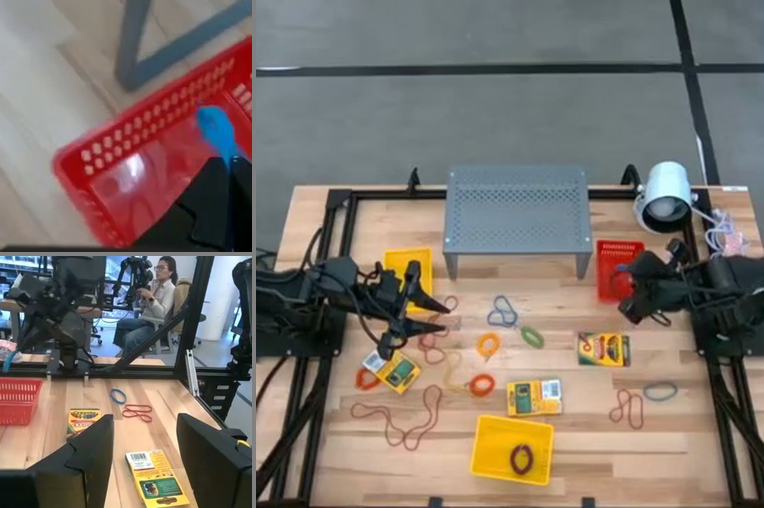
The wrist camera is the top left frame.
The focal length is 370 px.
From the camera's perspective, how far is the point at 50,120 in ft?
0.855

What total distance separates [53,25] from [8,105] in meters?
0.069

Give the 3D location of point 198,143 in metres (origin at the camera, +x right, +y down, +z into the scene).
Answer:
(0.053, 0.012, 0.263)

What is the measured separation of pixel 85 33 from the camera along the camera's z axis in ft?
0.933

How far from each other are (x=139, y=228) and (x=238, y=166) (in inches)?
6.23

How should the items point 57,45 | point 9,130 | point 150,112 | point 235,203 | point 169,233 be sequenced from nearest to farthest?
point 169,233 < point 235,203 < point 150,112 < point 9,130 < point 57,45

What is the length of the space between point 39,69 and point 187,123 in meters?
0.111

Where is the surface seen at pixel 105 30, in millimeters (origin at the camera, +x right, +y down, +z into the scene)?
(-15, -74, 287)

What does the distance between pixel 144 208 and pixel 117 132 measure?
0.199 ft

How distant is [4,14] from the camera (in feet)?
0.927

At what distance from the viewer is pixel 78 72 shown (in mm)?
274

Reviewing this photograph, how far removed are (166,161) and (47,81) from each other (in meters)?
0.100

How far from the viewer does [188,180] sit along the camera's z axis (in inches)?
10.02

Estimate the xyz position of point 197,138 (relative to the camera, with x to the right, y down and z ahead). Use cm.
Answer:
(5.2, 0.9, 26.4)

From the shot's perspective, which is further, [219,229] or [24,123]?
[24,123]

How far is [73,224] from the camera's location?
241mm

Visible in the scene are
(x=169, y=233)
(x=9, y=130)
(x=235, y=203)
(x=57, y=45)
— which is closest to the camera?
(x=169, y=233)

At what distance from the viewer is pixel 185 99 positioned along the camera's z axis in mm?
239

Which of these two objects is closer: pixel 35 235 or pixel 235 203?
pixel 235 203

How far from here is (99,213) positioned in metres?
0.240

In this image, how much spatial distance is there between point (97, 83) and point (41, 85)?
0.038 m

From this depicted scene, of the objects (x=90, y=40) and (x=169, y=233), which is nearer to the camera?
(x=169, y=233)

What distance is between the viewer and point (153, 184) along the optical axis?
251 millimetres
